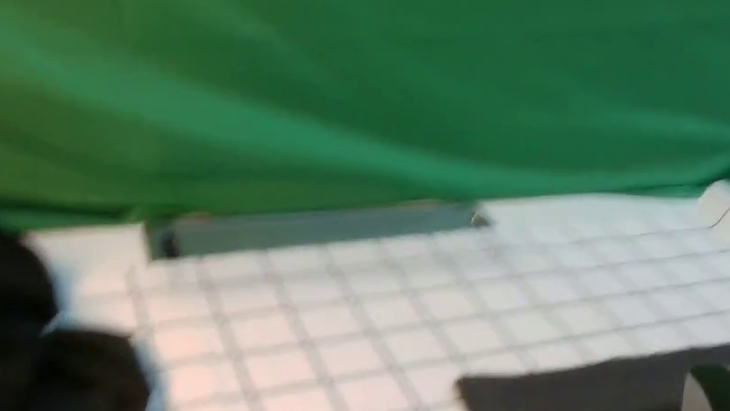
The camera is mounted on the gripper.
(1) Please identify which of the point at column 561, row 404 and the point at column 513, row 133 is nearest the camera.
Solution: the point at column 561, row 404
(2) What is the distance between the camera and the point at column 606, row 155? No need to be exact.
Solution: about 30 inches
(3) Need depth of the point at column 412, row 35 from the camera. No need to be exact.
Solution: about 25 inches
(4) Which is the closer of the two, the point at column 696, row 95 or the point at column 439, row 15?
Solution: the point at column 439, row 15
(5) Between the point at column 412, row 35 and the point at column 55, row 181, what's the distance? No need to be exact.
Solution: about 11 inches
(6) the camera and the point at column 55, row 181 more than 17 inches apart? Answer yes or no.
Solution: yes
